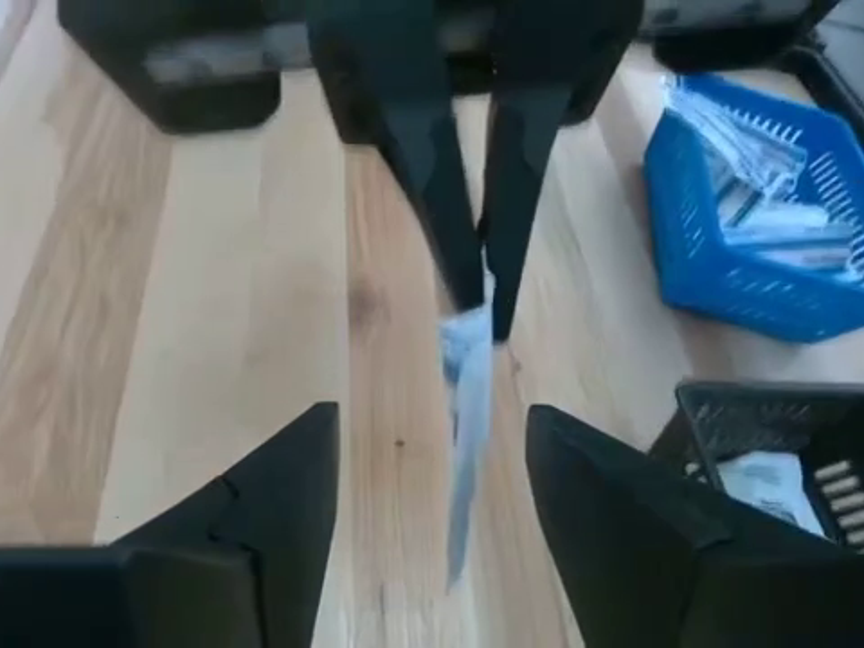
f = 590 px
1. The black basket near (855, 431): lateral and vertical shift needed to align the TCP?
Right 18.9 centimetres, then down 7.0 centimetres
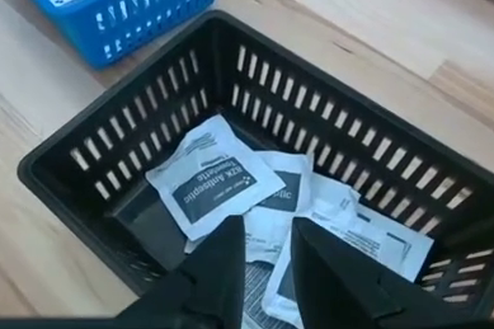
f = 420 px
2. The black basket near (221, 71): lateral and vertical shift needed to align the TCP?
Left 1.4 centimetres, then up 2.6 centimetres
